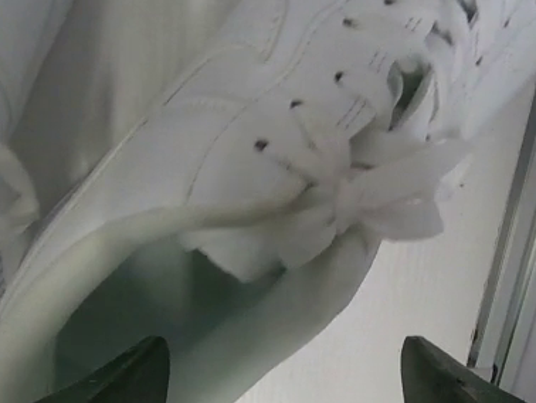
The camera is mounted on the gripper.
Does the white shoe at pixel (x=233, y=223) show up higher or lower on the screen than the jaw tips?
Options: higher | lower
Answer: higher
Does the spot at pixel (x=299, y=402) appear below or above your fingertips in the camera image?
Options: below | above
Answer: below
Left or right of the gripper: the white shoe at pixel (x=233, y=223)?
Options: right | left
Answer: left
